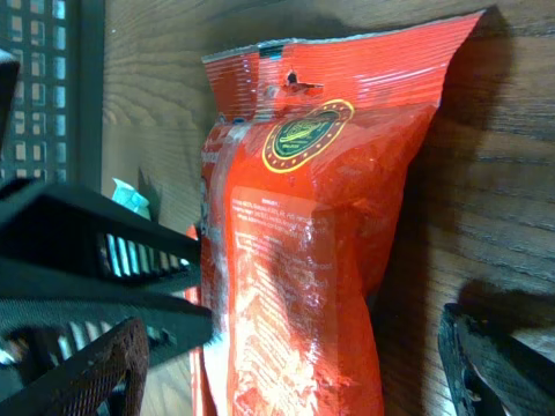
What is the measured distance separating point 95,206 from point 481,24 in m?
0.154

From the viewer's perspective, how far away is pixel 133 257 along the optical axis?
0.537ft

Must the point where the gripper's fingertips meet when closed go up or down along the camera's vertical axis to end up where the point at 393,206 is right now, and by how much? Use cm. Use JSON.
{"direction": "up", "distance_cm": 3.5}

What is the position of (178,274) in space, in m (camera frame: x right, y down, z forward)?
(-0.044, 0.029, 0.167)

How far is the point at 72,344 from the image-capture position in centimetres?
12.3

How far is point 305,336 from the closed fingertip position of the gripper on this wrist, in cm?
0.6

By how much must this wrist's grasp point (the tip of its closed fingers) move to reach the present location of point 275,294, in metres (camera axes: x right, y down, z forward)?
(-0.002, -0.011, 0.008)

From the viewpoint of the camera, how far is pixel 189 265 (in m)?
0.166

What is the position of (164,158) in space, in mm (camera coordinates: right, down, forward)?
(-87, -38, 291)

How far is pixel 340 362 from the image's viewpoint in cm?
9.0

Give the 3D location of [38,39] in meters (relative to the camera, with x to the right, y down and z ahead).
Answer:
(-0.287, -0.202, 0.452)

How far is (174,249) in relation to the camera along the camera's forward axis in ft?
0.532

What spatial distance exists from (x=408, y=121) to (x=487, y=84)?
0.019m

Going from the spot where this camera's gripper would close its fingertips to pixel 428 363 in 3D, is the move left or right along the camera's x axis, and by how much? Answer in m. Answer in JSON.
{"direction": "right", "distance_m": 0.040}

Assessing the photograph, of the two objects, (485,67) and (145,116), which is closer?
(485,67)

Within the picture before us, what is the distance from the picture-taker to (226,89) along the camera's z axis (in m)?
0.147

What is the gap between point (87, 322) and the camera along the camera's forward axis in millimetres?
119

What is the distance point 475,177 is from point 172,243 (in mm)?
120

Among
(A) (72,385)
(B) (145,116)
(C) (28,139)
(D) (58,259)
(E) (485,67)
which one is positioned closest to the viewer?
(A) (72,385)

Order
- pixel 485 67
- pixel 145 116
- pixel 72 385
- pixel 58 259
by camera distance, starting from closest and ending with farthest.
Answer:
pixel 72 385 → pixel 485 67 → pixel 58 259 → pixel 145 116

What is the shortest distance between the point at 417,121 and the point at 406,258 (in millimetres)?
39

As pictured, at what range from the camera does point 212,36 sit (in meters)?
0.212

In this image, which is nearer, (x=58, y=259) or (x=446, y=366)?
(x=446, y=366)

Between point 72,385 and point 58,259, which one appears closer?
point 72,385

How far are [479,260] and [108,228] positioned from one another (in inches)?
5.48

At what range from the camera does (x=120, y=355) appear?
0.271ft

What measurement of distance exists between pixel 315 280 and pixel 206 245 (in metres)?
0.056
